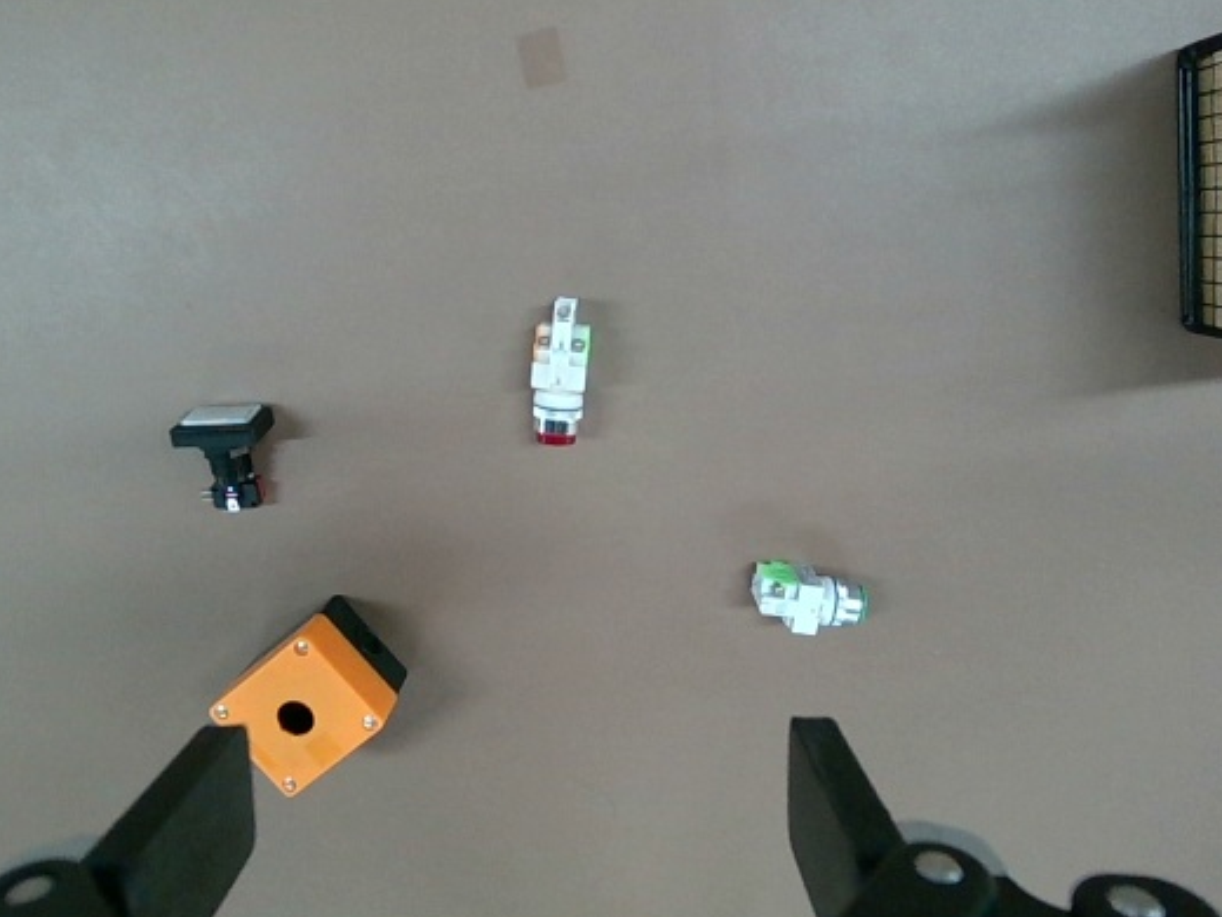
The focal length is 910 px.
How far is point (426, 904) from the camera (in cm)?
60.9
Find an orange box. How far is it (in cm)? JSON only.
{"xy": [318, 694], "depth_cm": 51.8}
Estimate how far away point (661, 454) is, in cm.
54.4
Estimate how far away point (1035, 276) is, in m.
0.513
